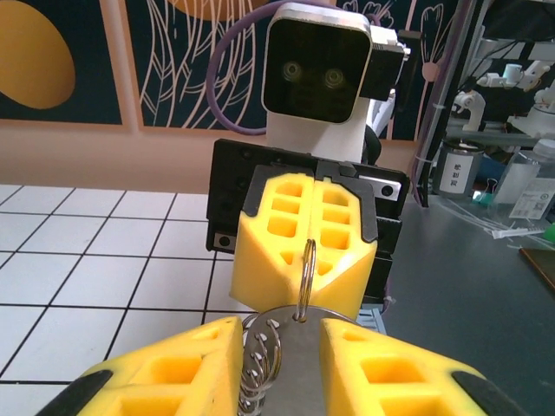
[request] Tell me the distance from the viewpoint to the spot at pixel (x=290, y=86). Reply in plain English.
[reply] Along the camera's viewing axis, the spot at pixel (x=290, y=86) is 145 millimeters out.
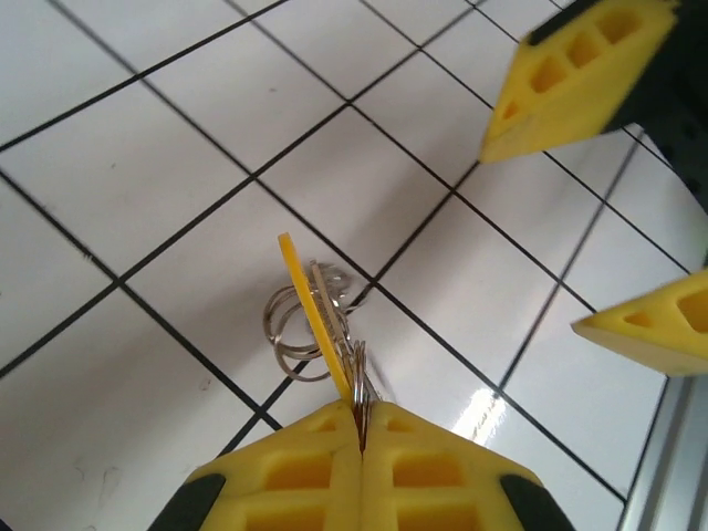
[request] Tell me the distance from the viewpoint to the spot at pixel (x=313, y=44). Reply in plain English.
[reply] Along the camera's viewing axis, the spot at pixel (x=313, y=44) is 334 millimeters out.
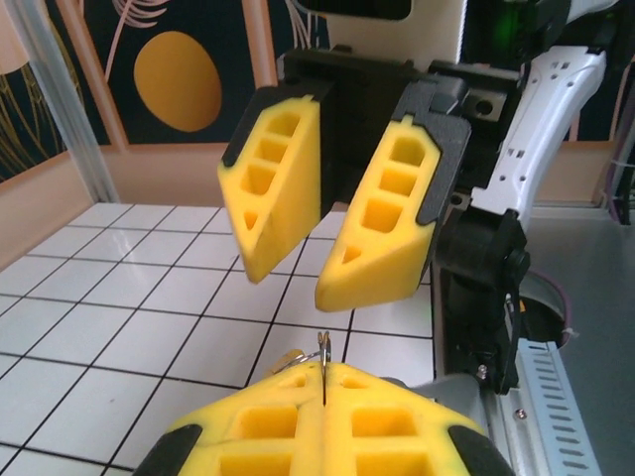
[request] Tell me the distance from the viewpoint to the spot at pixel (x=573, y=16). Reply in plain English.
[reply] Along the camera's viewing axis, the spot at pixel (x=573, y=16) is 326 millimeters out.
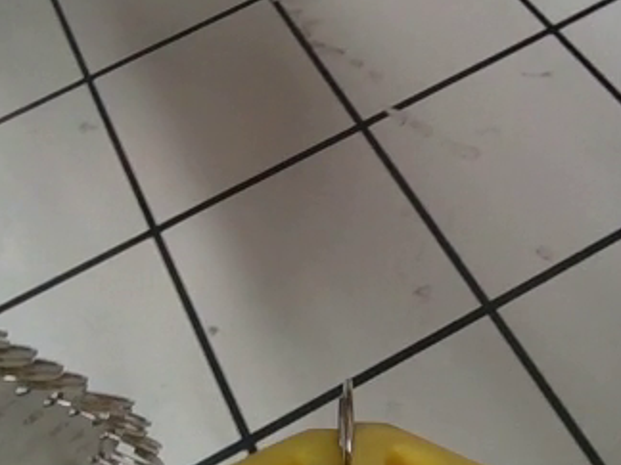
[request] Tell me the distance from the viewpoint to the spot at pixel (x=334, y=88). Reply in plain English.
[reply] Along the camera's viewing axis, the spot at pixel (x=334, y=88) is 343 millimeters out.
